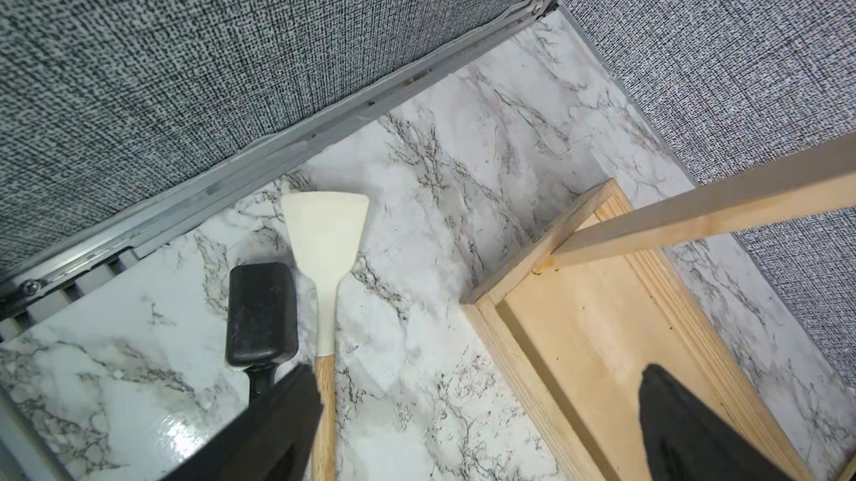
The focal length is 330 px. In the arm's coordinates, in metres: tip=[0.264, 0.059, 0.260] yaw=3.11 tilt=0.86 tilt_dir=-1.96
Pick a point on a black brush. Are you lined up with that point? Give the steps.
Black brush: pixel (263, 313)
Where the gripper would land, going straight down: (373, 331)
Gap right in the picture ≈ -0.090 m
Gap up in the picture ≈ 0.015 m
Picture right, in the arm's axes = (cos(yaw), sin(yaw)) = (cos(3.11), sin(3.11)) = (-1.000, 0.032)
Picture up, in the arm's axes = (-sin(yaw), cos(yaw)) = (-0.032, -1.000)
Move = gap right * picture right + gap up * picture up = -0.090 * (-1.000, 0.032) + 0.015 * (-0.032, -1.000) = (0.090, -0.018) m
New position = tip + move = (0.264, 0.059) + (0.090, -0.018) = (0.354, 0.041) m
Distance to move = sqrt(0.090^2 + (-0.018)^2) = 0.092 m
Lined up (within 0.02 m)? 0.092 >= 0.02, so no
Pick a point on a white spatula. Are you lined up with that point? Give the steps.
White spatula: pixel (327, 239)
Where the gripper would land, going straight down: (373, 331)
Gap right in the picture ≈ -0.049 m
Gap up in the picture ≈ 0.074 m
Picture right, in the arm's axes = (cos(yaw), sin(yaw)) = (cos(3.11), sin(3.11)) = (-1.000, 0.032)
Picture up, in the arm's axes = (-sin(yaw), cos(yaw)) = (-0.032, -1.000)
Move = gap right * picture right + gap up * picture up = -0.049 * (-1.000, 0.032) + 0.074 * (-0.032, -1.000) = (0.047, -0.076) m
New position = tip + move = (0.264, 0.059) + (0.047, -0.076) = (0.311, -0.017) m
Distance to move = sqrt(0.047^2 + (-0.076)^2) = 0.089 m
Lined up (within 0.02 m)? 0.089 >= 0.02, so no
